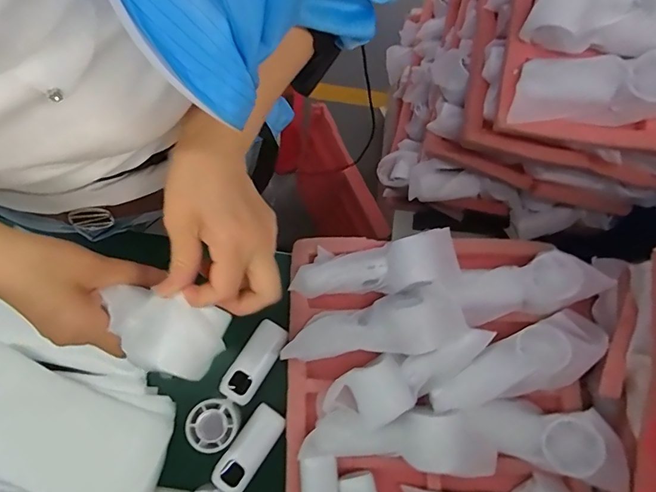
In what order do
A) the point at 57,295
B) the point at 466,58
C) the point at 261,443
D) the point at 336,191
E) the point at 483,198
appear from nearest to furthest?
the point at 57,295 → the point at 261,443 → the point at 466,58 → the point at 483,198 → the point at 336,191

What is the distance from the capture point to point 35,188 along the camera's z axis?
34.0 cm

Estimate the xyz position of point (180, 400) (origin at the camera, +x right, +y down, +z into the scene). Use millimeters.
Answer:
(-180, 188, 523)

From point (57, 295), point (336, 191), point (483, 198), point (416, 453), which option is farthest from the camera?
point (336, 191)

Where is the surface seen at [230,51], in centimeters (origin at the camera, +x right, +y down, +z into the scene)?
(-4.2, -8.5, 18.7)

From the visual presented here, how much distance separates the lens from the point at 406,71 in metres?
0.869

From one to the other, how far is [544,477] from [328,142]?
0.743 m

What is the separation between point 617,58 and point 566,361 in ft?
1.079

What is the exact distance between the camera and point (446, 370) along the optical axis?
0.477m

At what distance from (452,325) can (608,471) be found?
0.663ft

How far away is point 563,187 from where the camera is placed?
65.6cm

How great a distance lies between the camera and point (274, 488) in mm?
500

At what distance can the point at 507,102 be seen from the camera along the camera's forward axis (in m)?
0.508

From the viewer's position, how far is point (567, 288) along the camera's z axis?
0.469m

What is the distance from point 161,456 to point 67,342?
27.7 centimetres

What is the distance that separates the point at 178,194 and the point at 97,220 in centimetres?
14.9

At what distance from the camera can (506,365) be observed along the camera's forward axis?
0.480 meters

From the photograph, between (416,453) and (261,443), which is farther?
(261,443)

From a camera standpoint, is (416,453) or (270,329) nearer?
(416,453)

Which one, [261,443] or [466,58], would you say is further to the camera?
[466,58]

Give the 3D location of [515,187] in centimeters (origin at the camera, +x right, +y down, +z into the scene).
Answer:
(30.3, -9.4, 69.4)

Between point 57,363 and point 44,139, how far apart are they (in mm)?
375

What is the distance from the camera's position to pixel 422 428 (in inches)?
17.96
